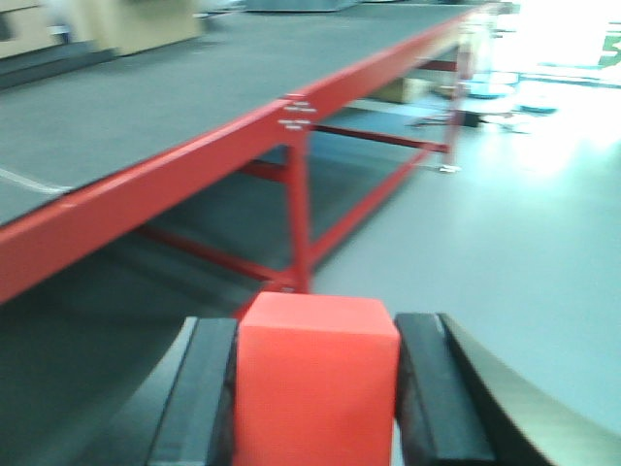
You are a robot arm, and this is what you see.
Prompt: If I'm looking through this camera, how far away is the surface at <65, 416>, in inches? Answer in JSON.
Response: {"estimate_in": 52.9}

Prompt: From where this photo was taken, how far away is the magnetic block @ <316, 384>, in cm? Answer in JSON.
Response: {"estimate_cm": 10.5}

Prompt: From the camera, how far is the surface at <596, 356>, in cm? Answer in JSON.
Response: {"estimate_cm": 138.6}

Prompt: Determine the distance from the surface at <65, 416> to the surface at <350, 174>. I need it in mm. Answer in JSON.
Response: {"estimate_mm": 1684}

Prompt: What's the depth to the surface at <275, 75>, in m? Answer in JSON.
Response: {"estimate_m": 1.410}

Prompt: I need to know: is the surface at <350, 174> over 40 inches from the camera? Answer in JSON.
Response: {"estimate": true}

